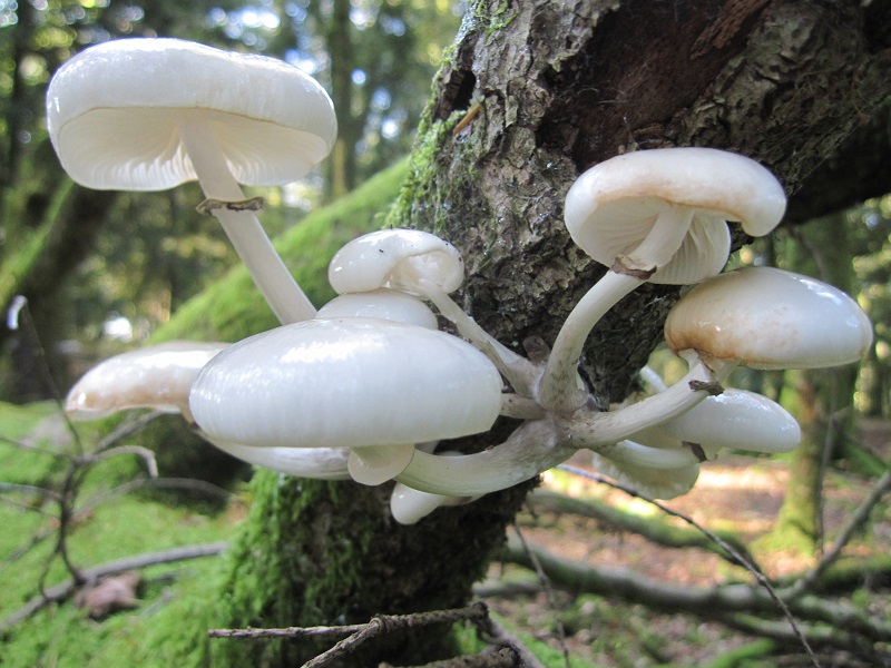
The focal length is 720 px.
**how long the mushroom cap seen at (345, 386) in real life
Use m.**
0.053 m.

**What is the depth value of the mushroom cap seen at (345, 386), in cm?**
12.2 cm.

